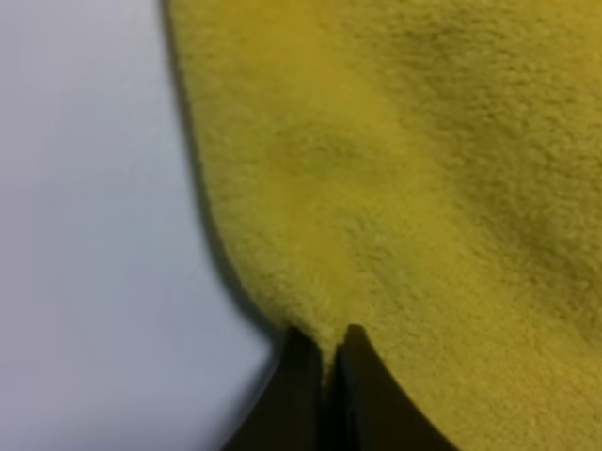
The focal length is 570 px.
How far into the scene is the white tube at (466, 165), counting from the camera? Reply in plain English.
I can't answer that: there isn't a white tube in the photo.
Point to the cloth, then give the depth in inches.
(424, 188), 4.5 in
